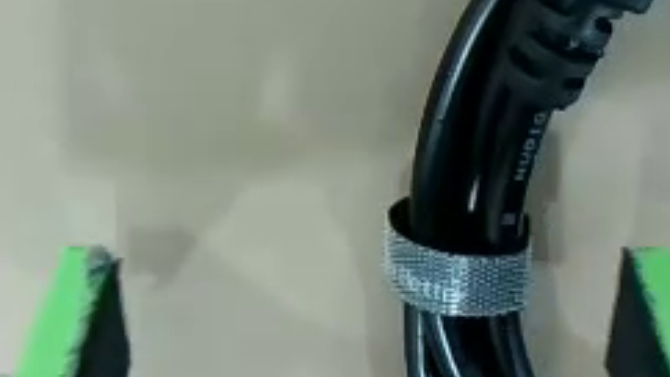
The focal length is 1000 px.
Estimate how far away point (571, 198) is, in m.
0.157
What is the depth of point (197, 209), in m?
0.158
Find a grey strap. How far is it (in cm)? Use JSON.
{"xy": [438, 281], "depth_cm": 14.0}
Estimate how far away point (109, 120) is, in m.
0.154
